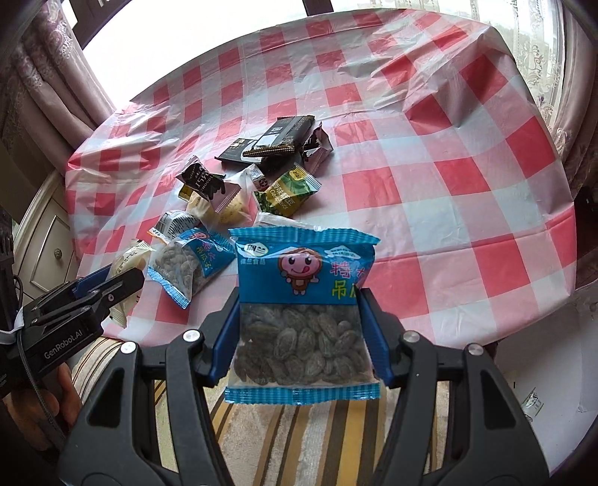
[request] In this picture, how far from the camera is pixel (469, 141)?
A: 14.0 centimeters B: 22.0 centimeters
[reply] B
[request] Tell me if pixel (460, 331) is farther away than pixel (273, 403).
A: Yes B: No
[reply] A
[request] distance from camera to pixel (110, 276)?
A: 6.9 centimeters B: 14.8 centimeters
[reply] B
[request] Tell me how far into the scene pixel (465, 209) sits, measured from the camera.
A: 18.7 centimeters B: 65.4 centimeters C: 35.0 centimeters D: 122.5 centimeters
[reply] A
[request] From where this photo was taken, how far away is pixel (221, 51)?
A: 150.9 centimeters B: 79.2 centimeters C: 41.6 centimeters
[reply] C
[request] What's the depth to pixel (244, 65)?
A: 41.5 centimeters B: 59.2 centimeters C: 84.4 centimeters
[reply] A
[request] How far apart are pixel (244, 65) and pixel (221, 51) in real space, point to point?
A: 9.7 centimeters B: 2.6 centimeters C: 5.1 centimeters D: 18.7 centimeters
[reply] A
